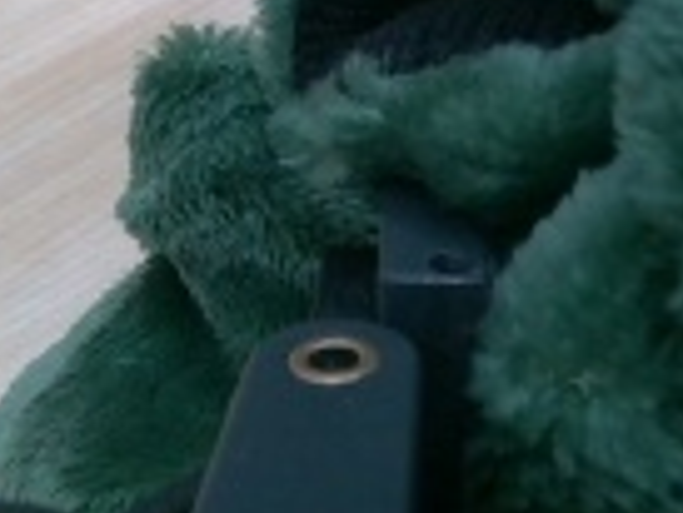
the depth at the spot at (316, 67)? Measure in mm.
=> About 112 mm.
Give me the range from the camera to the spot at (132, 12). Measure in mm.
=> About 261 mm.
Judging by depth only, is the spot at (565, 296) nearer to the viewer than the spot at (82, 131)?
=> Yes.
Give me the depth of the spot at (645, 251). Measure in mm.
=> About 72 mm.
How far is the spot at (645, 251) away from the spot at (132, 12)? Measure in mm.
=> About 211 mm.
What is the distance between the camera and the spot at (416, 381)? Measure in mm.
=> About 75 mm.
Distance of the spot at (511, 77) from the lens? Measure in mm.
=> About 85 mm.
